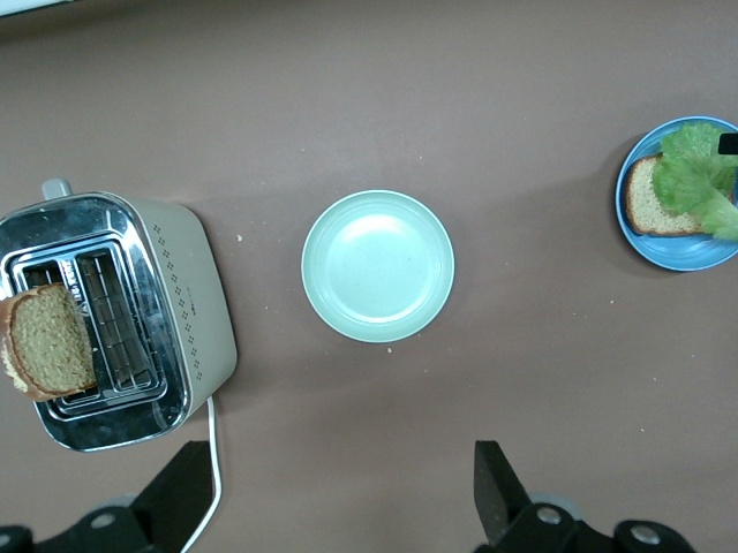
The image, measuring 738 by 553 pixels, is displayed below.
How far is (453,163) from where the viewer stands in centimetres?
59.3

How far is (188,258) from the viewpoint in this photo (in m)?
0.51

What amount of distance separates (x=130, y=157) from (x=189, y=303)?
25.2 cm

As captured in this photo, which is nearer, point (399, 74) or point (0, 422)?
point (399, 74)

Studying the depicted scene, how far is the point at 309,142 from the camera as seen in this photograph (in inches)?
23.17

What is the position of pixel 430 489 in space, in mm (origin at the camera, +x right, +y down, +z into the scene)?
(83, 297, 636)

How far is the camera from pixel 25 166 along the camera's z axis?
0.59 m

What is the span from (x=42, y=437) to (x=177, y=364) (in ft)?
1.18

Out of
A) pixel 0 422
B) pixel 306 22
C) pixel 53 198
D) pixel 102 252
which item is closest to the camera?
pixel 102 252

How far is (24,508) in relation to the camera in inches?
24.98

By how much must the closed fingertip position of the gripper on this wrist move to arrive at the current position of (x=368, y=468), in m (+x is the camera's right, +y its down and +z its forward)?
(0.004, 0.203, 0.468)

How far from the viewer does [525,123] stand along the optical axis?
1.932ft

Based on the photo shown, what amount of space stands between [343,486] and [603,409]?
1.264ft

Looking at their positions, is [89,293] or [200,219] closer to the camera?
[89,293]

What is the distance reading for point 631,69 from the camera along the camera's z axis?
58.4 cm

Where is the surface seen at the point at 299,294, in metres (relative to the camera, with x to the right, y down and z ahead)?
(-0.100, 0.018, 0.608)

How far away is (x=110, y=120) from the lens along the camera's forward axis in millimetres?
584

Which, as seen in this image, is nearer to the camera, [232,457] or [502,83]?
[502,83]

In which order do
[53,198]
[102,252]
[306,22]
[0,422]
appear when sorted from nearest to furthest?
[102,252] < [53,198] < [306,22] < [0,422]

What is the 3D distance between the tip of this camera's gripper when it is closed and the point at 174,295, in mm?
345

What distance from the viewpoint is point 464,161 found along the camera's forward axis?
593 millimetres

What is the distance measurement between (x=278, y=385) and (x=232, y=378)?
0.07 meters

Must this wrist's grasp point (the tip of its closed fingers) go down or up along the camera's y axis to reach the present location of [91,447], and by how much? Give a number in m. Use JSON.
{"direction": "down", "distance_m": 0.103}

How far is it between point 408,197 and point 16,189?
522 millimetres

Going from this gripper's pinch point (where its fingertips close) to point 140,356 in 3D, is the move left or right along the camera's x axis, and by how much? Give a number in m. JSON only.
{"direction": "left", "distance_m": 0.218}

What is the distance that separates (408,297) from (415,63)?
12.09 inches

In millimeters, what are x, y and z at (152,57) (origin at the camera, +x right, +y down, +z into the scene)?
(-287, -293, 577)
